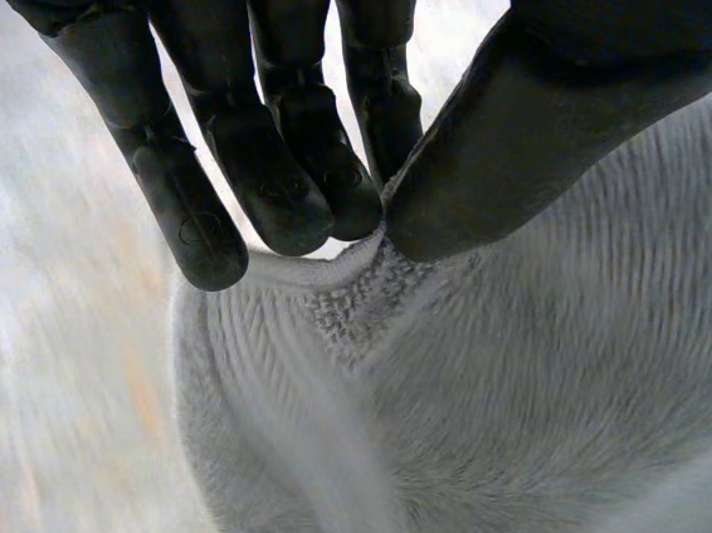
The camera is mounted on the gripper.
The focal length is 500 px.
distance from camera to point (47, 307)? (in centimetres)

54.4 cm.

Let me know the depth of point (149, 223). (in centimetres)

60.7 cm.

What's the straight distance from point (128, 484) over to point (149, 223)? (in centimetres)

30.2 cm.

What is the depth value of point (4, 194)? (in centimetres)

62.2 cm.

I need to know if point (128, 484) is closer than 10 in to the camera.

No.

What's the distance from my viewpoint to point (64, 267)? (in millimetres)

571 mm.

